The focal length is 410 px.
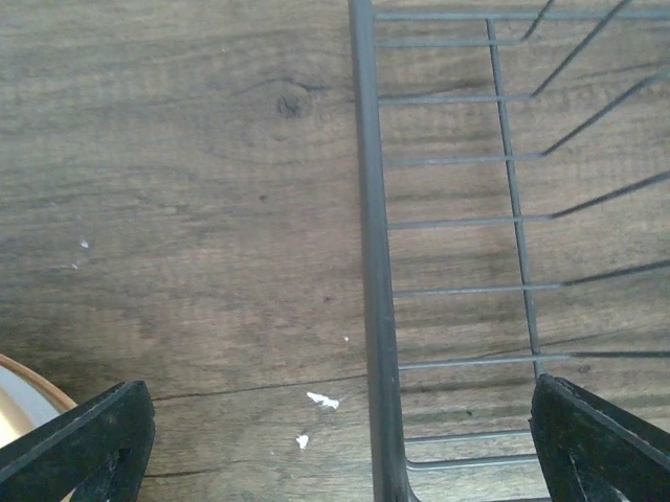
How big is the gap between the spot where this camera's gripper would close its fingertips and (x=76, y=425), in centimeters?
5.3

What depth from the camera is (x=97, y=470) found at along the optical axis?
0.257ft

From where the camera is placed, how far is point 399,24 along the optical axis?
219 millimetres

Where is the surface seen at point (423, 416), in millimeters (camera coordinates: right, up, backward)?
(38, -73, -184)

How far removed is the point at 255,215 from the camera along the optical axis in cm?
19.7

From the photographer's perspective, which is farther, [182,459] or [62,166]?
[62,166]

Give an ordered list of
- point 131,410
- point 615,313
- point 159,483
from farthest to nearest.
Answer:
point 615,313 > point 159,483 > point 131,410

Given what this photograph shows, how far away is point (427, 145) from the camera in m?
0.207

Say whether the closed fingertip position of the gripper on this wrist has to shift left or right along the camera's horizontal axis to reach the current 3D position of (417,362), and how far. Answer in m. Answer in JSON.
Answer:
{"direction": "right", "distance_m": 0.035}

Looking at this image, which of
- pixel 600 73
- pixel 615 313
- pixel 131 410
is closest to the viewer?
pixel 131 410

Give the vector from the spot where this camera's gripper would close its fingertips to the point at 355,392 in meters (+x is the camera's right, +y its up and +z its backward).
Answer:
(0.007, -0.028, -0.090)

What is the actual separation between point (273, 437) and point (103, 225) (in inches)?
5.00

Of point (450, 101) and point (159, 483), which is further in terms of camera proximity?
point (450, 101)

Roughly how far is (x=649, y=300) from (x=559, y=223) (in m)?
0.057

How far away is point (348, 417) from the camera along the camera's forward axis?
18.3 centimetres

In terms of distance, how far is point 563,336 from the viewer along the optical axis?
7.60 inches

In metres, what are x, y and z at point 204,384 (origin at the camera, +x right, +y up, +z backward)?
(-0.060, -0.058, -0.183)

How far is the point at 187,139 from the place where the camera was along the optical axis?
203 millimetres

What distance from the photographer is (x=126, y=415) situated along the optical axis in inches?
3.30

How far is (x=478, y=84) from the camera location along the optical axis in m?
0.214

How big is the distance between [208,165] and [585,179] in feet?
0.623

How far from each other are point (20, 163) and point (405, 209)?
0.620 feet

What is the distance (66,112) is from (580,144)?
262mm

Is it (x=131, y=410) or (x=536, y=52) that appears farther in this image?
(x=536, y=52)

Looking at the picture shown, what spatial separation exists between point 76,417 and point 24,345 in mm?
146

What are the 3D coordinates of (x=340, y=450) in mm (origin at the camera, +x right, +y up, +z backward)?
(1, -87, -181)

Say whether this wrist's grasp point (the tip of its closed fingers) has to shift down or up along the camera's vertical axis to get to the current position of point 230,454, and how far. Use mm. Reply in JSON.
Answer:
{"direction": "down", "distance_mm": 53}
